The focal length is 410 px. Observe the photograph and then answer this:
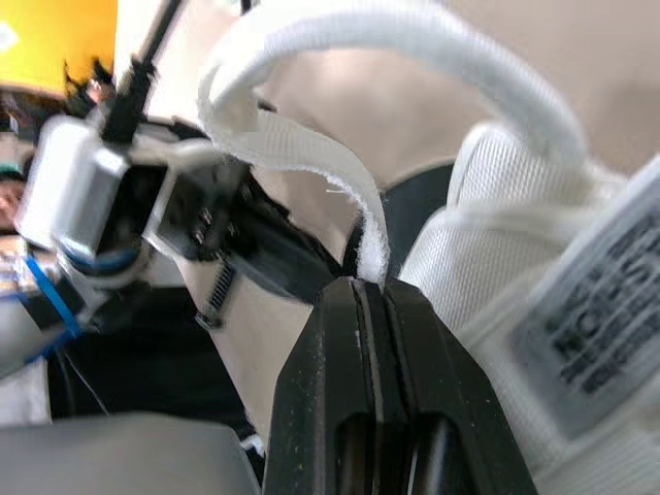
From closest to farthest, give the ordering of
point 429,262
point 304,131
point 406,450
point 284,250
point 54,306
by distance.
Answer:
point 406,450
point 304,131
point 429,262
point 284,250
point 54,306

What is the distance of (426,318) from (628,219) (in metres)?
0.038

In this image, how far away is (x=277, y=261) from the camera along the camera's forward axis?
0.172 meters

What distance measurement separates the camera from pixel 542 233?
8.8 centimetres

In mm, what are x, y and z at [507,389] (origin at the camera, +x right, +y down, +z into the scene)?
(36, 28, 81)

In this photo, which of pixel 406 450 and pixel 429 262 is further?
pixel 429 262

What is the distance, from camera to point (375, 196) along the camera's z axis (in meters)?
0.099

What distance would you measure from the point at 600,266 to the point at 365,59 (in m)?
0.175

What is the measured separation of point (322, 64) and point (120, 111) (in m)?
0.134

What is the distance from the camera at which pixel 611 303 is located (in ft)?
0.240

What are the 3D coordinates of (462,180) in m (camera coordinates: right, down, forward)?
(0.039, -0.020, 0.119)

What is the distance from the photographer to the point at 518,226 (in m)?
0.096

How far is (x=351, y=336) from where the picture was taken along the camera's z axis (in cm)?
6.6

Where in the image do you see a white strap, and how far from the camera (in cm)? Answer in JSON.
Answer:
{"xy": [309, 155], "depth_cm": 8.3}

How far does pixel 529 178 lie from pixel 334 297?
5.4 centimetres

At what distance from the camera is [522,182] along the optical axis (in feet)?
0.311

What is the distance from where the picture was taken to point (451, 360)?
6.5 cm

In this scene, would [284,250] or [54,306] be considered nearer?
[284,250]
